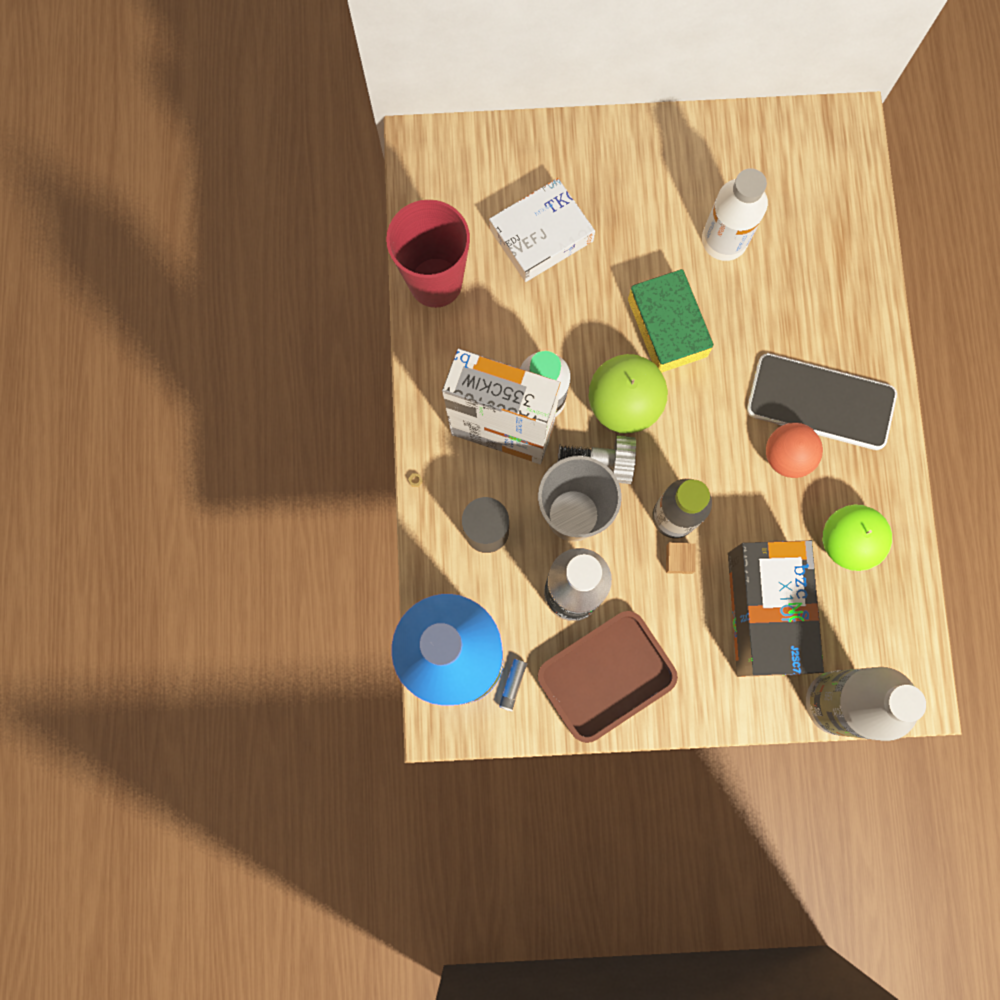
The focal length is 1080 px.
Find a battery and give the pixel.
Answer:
(513, 685)

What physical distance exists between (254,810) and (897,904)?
98.0cm

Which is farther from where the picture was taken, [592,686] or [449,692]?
[592,686]

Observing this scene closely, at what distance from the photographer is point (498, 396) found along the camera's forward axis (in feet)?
3.151

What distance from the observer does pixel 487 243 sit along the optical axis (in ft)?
3.823

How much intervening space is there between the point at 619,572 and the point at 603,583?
150 mm

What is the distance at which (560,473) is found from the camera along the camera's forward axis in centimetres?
104.1

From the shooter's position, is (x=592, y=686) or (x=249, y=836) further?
(x=249, y=836)

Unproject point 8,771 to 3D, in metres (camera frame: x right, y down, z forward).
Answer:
(-0.757, 0.418, 1.660)

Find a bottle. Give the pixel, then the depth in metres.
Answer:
[577, 584], 0.917 metres

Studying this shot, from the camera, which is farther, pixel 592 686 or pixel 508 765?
pixel 508 765

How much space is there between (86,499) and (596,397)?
1.015 metres

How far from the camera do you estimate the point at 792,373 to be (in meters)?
1.128

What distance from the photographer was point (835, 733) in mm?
1035

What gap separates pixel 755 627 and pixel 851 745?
2.475 ft

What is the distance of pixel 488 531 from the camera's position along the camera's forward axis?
3.413 ft

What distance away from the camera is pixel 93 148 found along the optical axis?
1.850 metres

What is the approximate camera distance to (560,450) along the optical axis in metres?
1.089

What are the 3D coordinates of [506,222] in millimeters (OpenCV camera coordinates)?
(7, -293, 1140)
